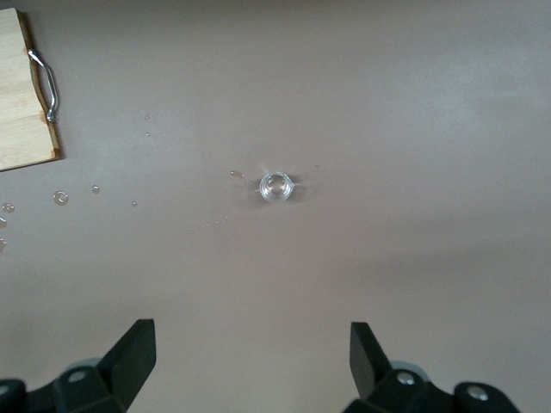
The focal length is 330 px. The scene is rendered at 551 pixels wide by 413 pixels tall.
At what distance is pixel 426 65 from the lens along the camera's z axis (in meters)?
0.535

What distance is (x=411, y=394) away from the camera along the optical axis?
0.096 meters

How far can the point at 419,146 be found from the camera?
0.552m

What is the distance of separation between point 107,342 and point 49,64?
0.494 meters

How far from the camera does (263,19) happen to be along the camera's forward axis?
20.88 inches

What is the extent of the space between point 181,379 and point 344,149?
513 mm

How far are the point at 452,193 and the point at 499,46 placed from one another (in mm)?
243

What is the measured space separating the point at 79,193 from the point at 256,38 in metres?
0.399

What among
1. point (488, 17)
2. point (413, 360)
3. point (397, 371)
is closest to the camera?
point (397, 371)

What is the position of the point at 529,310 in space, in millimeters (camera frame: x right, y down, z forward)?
(447, 182, 585)

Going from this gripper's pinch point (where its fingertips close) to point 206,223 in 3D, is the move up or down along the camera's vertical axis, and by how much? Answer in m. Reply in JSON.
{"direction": "up", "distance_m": 0.033}

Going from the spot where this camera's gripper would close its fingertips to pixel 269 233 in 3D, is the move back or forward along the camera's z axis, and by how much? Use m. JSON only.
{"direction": "forward", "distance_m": 0.413}

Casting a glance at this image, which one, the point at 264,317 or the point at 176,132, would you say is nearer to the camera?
the point at 176,132

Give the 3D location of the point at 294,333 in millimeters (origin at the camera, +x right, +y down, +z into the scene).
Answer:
(29, 227, 600)

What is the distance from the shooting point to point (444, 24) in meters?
0.526

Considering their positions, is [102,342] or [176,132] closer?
[176,132]

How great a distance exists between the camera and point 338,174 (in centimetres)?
56.1

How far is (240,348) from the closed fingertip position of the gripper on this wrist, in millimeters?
488

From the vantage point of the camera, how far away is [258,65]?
1.771 feet

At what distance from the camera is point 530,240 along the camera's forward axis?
56.9 cm

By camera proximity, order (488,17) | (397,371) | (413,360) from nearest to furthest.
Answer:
(397,371)
(488,17)
(413,360)

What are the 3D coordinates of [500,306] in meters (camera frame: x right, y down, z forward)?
(0.395, 0.176, 0.585)

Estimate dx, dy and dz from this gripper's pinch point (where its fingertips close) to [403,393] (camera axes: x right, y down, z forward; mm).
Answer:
(48, -5, -67)

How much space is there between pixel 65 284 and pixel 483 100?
31.04 inches

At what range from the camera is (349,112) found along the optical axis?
0.547 meters

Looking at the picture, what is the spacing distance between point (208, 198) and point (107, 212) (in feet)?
0.594

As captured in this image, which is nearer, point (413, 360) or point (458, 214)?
point (458, 214)
